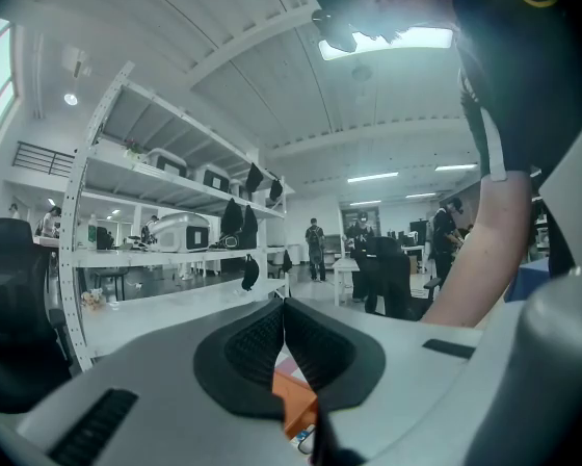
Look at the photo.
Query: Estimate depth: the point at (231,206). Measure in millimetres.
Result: 926
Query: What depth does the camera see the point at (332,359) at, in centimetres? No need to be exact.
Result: 7
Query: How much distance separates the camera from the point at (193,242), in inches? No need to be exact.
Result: 32
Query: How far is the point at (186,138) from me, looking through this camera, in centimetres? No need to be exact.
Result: 78
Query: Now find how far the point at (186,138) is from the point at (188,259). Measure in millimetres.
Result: 757
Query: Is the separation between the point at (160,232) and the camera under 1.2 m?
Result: Yes
